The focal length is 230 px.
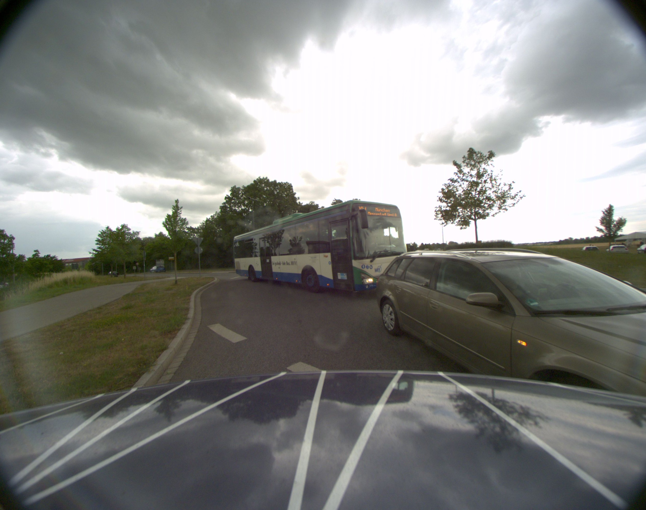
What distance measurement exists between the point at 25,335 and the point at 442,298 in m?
8.93

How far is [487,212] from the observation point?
17941mm

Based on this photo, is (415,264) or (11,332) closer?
(415,264)

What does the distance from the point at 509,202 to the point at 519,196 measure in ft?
1.92

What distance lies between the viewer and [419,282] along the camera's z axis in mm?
3737

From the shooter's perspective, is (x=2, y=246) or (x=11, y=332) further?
(x=2, y=246)

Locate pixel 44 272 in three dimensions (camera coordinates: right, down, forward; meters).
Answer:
(-39.09, 2.02, 31.66)

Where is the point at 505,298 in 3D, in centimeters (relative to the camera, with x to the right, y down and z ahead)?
(234, 53, 292)

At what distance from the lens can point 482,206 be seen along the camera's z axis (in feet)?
51.3

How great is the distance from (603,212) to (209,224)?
6401 cm

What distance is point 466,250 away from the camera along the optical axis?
625 inches

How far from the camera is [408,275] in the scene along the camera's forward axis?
3531mm

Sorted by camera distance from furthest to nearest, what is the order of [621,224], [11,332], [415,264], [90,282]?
1. [621,224]
2. [90,282]
3. [11,332]
4. [415,264]

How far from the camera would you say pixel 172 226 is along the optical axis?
44.4 feet

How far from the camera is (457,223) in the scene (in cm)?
1758

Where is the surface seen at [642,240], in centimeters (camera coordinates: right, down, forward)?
(10678, -572, 7609)

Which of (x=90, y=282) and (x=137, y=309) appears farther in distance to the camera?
(x=90, y=282)

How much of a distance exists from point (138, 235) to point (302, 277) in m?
26.8

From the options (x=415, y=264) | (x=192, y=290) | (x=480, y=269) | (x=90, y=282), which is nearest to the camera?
(x=480, y=269)

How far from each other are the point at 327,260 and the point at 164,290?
390 inches

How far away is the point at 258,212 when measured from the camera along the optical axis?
44.0 m

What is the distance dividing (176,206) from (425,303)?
15.9 meters

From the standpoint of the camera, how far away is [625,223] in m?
24.1
